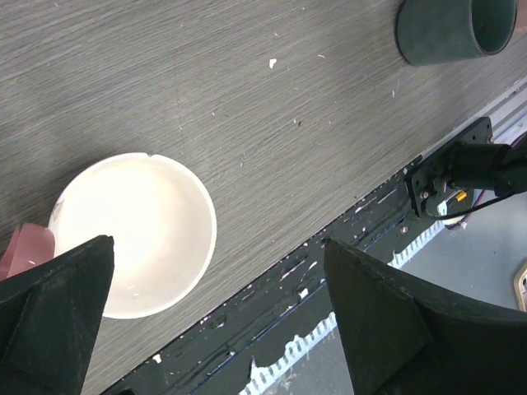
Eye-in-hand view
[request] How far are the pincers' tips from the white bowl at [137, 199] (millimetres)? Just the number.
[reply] 154
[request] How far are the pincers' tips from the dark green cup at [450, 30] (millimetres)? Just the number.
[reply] 377
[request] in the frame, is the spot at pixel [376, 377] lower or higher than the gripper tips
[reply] lower
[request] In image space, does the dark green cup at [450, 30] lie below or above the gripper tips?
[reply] above
